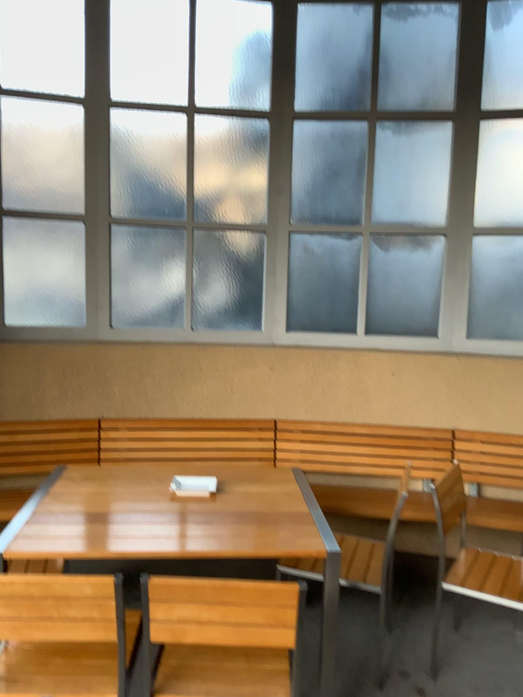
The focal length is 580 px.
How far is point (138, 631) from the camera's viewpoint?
189 centimetres

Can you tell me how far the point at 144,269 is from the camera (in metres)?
3.69

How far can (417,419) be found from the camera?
142 inches

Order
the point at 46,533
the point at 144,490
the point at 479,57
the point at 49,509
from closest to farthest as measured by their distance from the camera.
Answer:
the point at 46,533
the point at 49,509
the point at 144,490
the point at 479,57

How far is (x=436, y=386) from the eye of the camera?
141 inches

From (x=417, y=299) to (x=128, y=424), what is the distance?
1.99m

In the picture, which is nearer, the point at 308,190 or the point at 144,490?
the point at 144,490

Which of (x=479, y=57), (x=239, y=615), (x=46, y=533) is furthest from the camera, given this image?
(x=479, y=57)

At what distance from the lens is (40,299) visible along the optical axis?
141 inches

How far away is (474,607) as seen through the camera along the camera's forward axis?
2.98 m

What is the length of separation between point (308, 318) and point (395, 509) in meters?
1.70

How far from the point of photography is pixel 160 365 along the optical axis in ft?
11.9

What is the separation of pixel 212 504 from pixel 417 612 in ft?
4.45

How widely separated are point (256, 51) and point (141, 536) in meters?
2.97

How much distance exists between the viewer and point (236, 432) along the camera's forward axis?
3.60 m

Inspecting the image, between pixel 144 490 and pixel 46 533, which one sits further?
pixel 144 490

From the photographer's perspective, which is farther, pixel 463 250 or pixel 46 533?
pixel 463 250

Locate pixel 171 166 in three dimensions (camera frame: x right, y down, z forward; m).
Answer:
(-0.56, -1.10, 3.61)

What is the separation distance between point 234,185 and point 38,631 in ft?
9.13

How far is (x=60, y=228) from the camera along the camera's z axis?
357 centimetres

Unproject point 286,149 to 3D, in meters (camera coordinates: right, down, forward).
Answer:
(0.16, -1.21, 3.64)

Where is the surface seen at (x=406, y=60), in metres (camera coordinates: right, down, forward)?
(0.90, -1.74, 3.56)

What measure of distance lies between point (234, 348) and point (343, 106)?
167 cm
